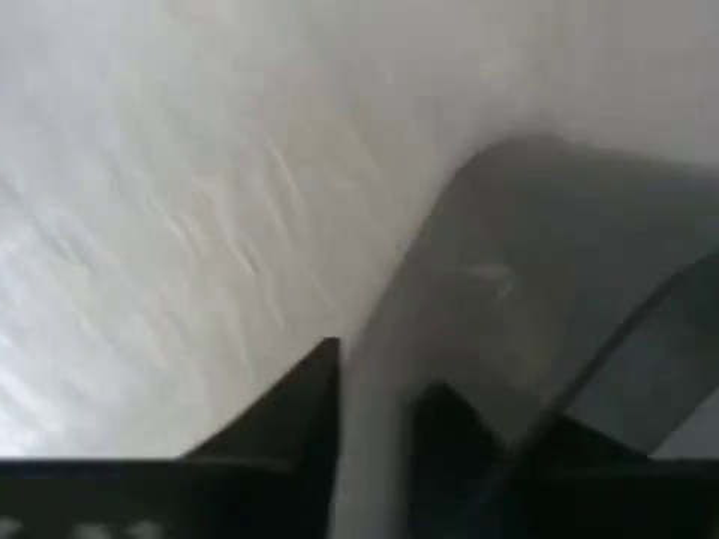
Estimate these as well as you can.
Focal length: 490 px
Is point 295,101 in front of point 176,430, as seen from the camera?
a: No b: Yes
b
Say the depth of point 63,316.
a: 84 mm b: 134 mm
b
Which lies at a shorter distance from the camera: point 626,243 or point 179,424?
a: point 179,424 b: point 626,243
b
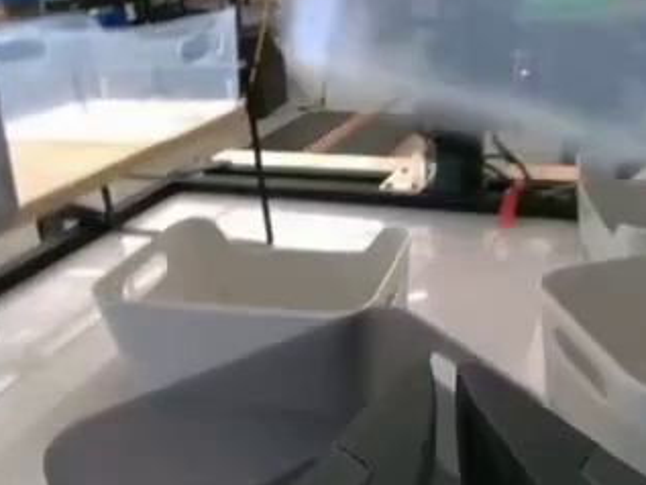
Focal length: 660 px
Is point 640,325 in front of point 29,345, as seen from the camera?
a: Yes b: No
a
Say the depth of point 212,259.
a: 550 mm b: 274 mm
a
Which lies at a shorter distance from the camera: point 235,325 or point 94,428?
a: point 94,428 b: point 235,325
a
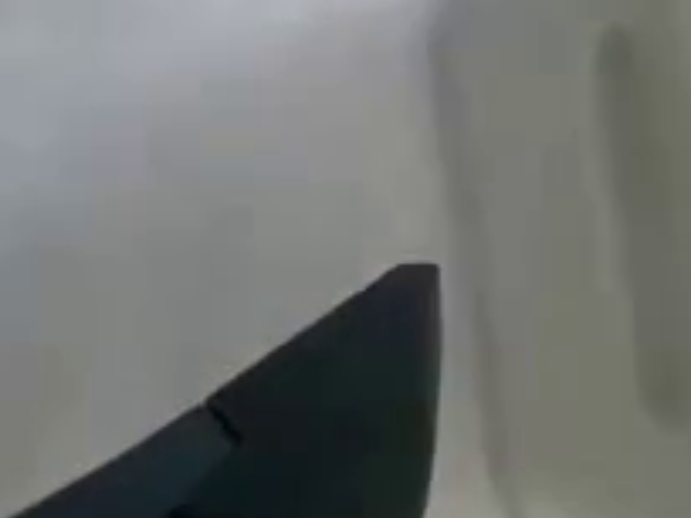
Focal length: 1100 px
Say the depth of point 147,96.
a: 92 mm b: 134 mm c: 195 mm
c
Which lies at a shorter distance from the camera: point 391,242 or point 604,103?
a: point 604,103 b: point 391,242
a
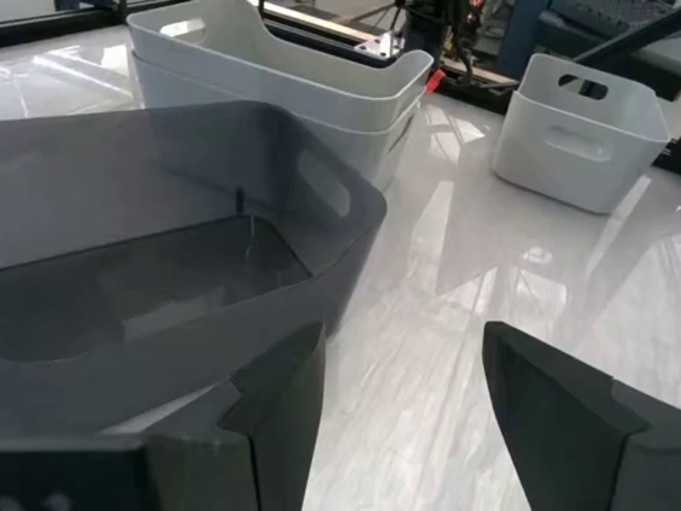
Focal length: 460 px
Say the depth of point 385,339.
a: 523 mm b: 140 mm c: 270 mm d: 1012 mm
c
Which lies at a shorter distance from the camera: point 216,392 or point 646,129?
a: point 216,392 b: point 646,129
a
